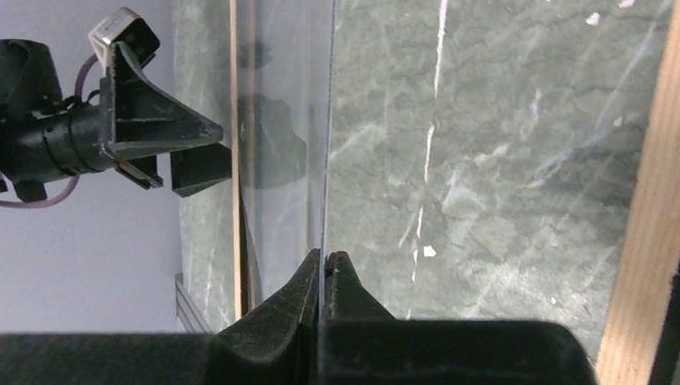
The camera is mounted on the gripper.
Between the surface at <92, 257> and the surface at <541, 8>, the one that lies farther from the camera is the surface at <92, 257>.
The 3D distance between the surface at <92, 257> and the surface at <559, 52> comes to 26.0 in.
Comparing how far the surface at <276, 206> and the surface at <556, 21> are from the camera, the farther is the surface at <276, 206>.
